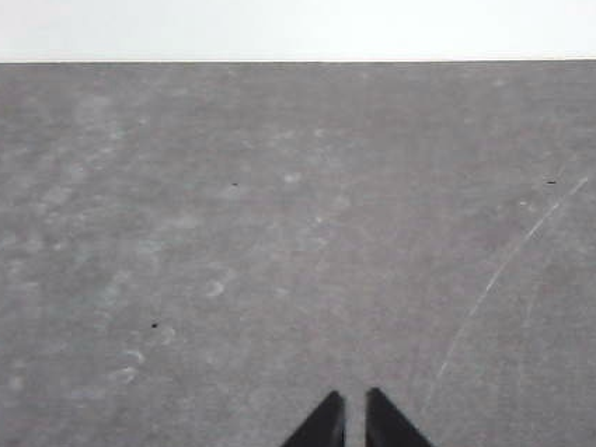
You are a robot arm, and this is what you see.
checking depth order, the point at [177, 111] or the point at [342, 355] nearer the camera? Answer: The point at [342, 355].
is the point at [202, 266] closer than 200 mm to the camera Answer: No.
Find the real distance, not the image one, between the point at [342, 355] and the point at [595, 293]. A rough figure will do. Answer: 146 mm.
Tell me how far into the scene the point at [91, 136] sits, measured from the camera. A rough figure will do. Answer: 547 mm.
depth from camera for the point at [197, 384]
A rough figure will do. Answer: 291 mm.
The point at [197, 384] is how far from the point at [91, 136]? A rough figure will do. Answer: 318 mm.
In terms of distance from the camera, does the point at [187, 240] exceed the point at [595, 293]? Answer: Yes.
